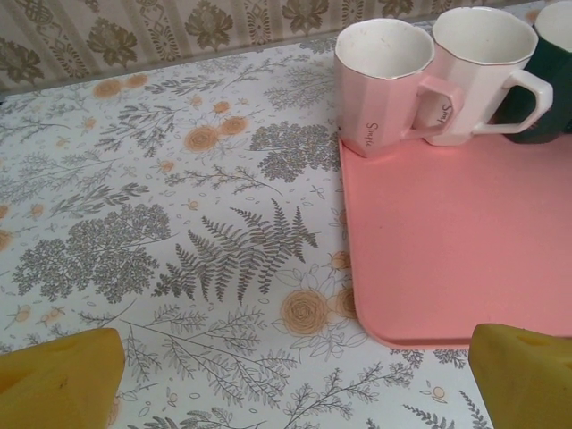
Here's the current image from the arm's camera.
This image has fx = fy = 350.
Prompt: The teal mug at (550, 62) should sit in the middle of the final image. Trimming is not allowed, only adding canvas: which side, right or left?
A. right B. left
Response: A.

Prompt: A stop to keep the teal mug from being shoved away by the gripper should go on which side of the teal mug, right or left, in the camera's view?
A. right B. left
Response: A.

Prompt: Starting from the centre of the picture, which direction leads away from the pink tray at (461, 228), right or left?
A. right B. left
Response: B.

